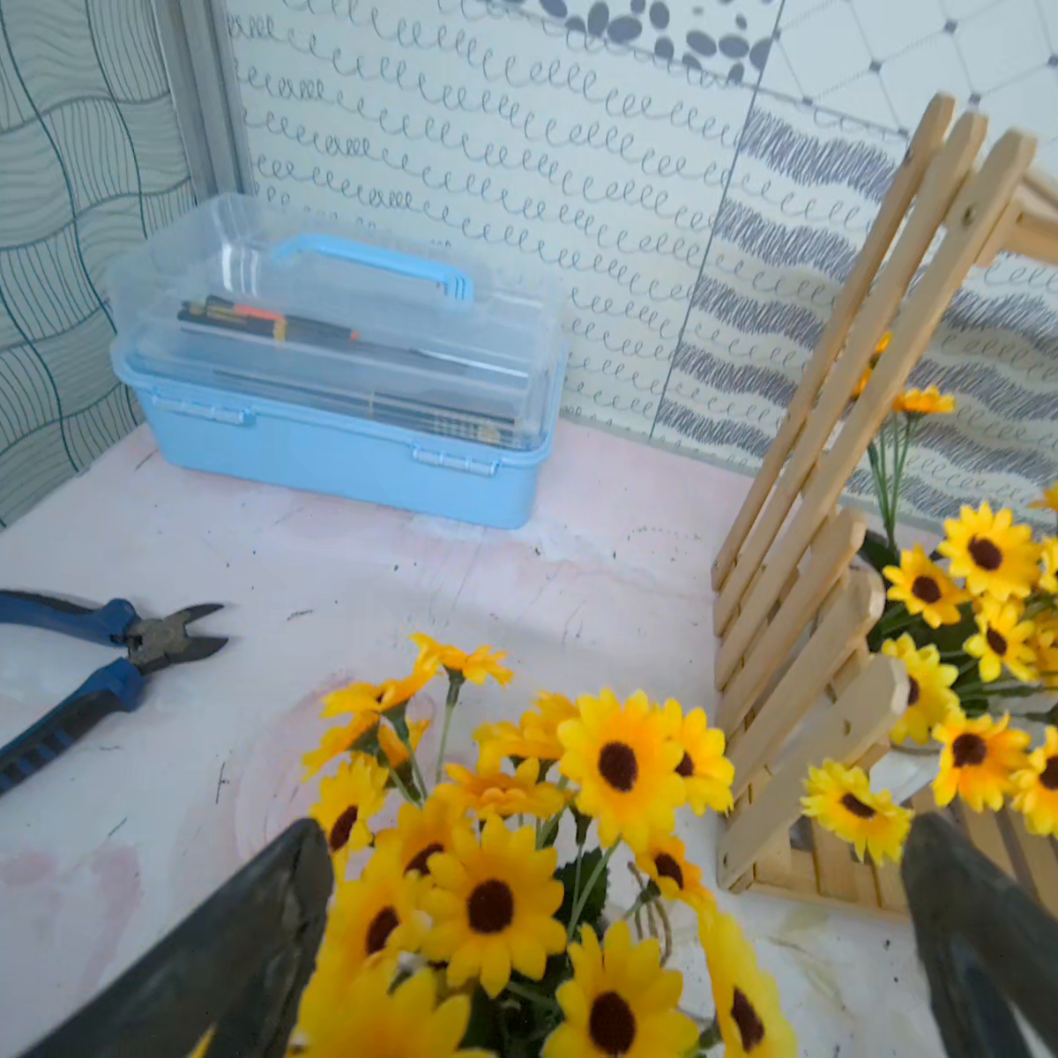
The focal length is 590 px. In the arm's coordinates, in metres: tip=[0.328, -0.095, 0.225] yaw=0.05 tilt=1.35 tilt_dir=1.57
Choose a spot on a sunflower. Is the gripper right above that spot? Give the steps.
Sunflower: pixel (478, 905)
Where the gripper would land: (551, 980)
Error right in the image ≈ -0.018 m
Error up in the image ≈ 0.013 m
Image right, in the arm's axes = (cos(yaw), sin(yaw)) = (cos(0.05), sin(0.05)) = (0.999, 0.050)
Image up, in the arm's axes = (-sin(yaw), cos(yaw)) = (-0.050, 0.999)
Move = error right × image right + error up × image up = -0.018 × (0.999, 0.050) + 0.013 × (-0.050, 0.999) = (-0.019, 0.012) m
Target = tip + move = (0.328, -0.095) + (-0.019, 0.012) = (0.309, -0.083) m
Distance to move = √((-0.019)² + 0.012²) = 0.022 m
Lined up (within 0.02 m)? 0.022 ≥ 0.02, so no
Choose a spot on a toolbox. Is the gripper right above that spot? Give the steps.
Toolbox: pixel (331, 358)
Where the gripper would land: (551, 980)
Error right in the image ≈ -0.155 m
Error up in the image ≈ 0.294 m
Image right, in the arm's axes = (cos(yaw), sin(yaw)) = (cos(0.05), sin(0.05)) = (0.999, 0.050)
Image up, in the arm's axes = (-sin(yaw), cos(yaw)) = (-0.050, 0.999)
Move = error right × image right + error up × image up = -0.155 × (0.999, 0.050) + 0.294 × (-0.050, 0.999) = (-0.170, 0.286) m
Target = tip + move = (0.328, -0.095) + (-0.170, 0.286) = (0.158, 0.191) m
Distance to move = √((-0.170)² + 0.286²) = 0.333 m
Lined up (within 0.02 m)? 0.333 ≥ 0.02, so no
